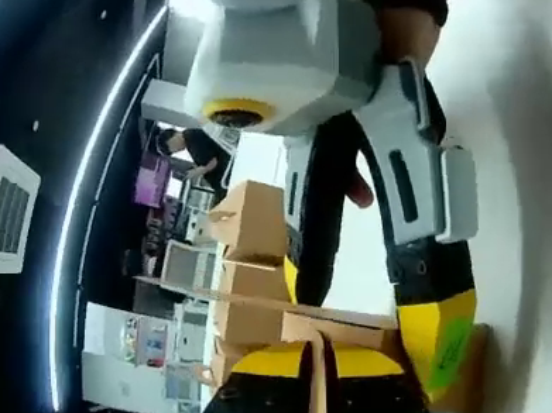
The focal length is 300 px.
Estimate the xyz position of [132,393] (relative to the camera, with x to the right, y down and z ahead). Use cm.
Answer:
(-260.9, 319.9, 398.5)

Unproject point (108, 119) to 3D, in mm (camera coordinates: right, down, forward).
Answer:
(-2927, -1482, 4390)

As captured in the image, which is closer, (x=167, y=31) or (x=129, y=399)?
(x=129, y=399)

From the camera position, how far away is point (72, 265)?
156.42 inches

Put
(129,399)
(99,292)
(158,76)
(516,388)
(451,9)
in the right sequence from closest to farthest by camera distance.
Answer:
(516,388) < (451,9) < (129,399) < (99,292) < (158,76)

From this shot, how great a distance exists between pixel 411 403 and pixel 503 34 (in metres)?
0.321

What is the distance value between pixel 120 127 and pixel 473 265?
5.903 meters

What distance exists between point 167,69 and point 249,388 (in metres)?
7.201

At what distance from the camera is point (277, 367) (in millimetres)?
94

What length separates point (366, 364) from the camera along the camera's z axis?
89 mm

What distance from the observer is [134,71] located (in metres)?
4.764

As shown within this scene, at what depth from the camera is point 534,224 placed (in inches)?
6.12

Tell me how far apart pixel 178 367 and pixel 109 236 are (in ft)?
10.502

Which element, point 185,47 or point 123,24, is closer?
point 123,24

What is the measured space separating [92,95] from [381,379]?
438.1 cm

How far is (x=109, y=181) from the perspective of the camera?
5.036 m

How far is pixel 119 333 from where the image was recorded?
337.8 cm

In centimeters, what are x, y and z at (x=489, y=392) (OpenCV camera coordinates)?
(15.6, 14.3, 14.9)

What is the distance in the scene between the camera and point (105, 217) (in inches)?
197.42

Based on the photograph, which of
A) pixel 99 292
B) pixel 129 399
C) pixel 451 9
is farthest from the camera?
pixel 99 292

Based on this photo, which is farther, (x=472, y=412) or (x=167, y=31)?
(x=167, y=31)

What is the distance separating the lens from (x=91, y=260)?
461.3cm

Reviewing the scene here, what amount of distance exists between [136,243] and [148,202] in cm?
226.1
